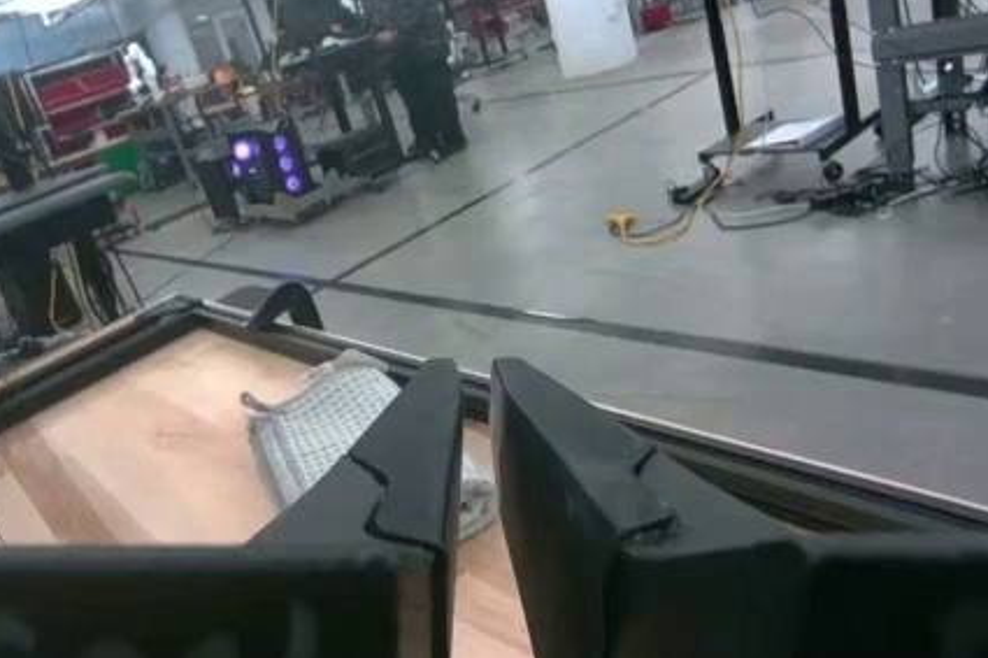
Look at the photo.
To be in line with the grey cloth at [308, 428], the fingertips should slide 69 mm to the left.
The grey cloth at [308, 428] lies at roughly 478 mm from the camera.
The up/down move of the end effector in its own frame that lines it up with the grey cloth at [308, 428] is 216 mm down.
